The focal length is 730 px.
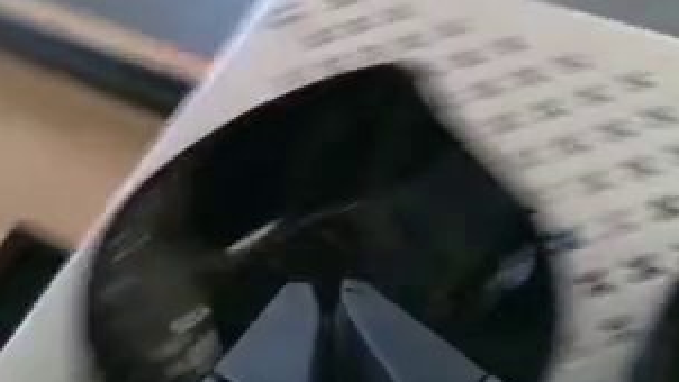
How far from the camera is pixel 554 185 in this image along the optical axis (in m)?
0.175

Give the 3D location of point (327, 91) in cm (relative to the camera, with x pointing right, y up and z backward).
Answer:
(-0.3, 2.3, -16.7)

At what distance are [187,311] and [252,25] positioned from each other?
0.325ft

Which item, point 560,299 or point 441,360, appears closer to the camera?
point 441,360

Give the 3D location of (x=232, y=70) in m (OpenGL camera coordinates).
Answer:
(-0.030, 0.034, -0.203)

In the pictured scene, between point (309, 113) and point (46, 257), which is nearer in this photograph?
point (309, 113)

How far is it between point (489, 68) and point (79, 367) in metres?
0.127

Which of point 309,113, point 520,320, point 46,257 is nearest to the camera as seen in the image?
point 520,320

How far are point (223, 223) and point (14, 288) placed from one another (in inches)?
9.06

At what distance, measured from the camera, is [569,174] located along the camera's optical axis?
17.6 centimetres

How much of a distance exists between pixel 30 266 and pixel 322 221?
238 millimetres

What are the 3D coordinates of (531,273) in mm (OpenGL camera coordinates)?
(35, -15, -140)

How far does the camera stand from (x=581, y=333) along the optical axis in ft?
0.513

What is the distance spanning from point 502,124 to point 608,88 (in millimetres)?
28

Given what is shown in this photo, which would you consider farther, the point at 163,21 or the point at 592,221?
the point at 163,21

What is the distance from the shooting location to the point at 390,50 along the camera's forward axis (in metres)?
0.202

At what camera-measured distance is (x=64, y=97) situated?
41.2 cm

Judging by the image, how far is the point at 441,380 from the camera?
0.074m

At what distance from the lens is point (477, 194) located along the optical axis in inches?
5.99

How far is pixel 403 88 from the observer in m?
0.167

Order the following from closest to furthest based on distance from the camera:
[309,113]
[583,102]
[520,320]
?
[520,320] < [309,113] < [583,102]

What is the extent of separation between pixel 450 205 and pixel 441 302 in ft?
0.071

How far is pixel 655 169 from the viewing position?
175 mm
